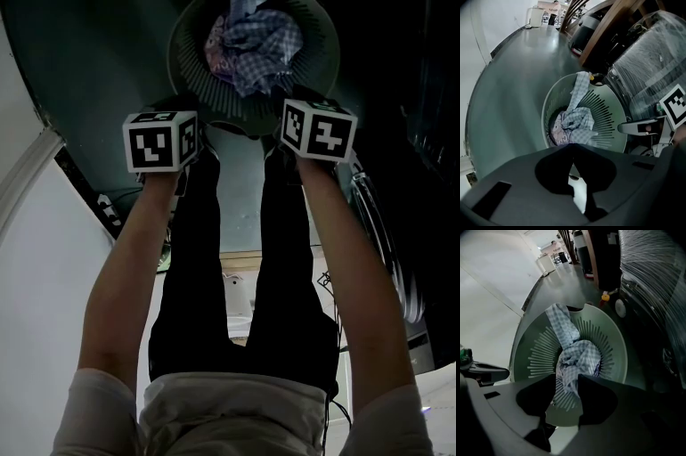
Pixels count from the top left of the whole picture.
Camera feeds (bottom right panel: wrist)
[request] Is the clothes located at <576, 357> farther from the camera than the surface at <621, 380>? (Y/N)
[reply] Y.
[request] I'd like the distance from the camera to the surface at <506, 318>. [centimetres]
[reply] 61.2
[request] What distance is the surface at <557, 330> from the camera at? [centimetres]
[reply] 27.2
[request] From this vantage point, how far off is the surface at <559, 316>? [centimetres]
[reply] 23.4
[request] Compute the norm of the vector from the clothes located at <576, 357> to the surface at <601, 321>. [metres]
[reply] 0.197
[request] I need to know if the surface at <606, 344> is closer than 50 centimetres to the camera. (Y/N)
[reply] Y.
